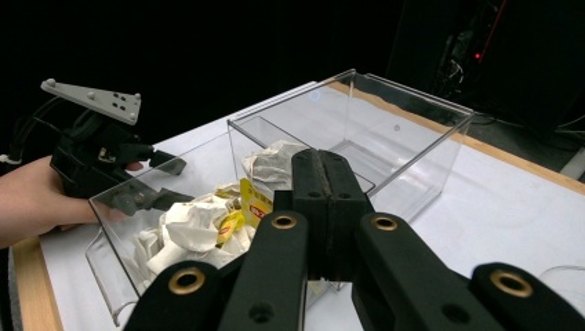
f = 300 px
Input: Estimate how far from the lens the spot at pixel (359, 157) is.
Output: Roughly 41.5 cm from the viewpoint.
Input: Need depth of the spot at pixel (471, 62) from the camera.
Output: Looks like 167.4 cm.
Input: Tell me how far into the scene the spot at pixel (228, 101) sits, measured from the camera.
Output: About 132.9 cm from the camera.
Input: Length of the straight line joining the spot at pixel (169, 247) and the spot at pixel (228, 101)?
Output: 115.6 cm or so.
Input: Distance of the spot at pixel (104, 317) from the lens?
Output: 25.9 cm, roughly.
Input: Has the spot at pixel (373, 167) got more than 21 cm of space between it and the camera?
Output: Yes
